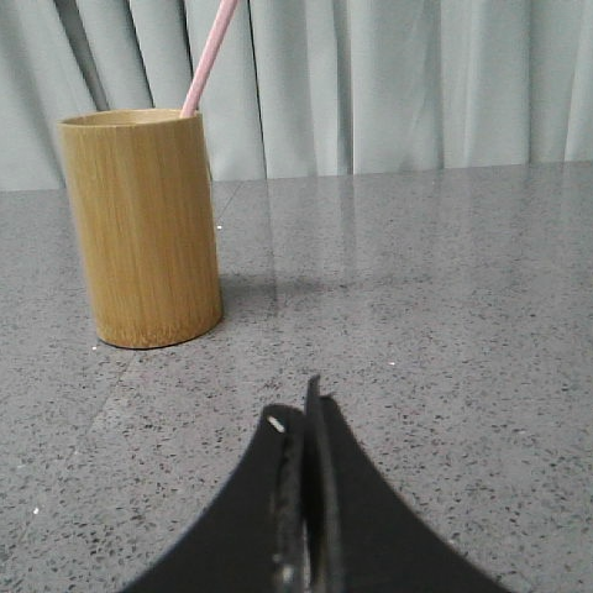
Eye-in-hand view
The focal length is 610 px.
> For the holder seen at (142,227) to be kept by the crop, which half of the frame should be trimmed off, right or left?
right
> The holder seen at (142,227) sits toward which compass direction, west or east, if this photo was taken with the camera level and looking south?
east
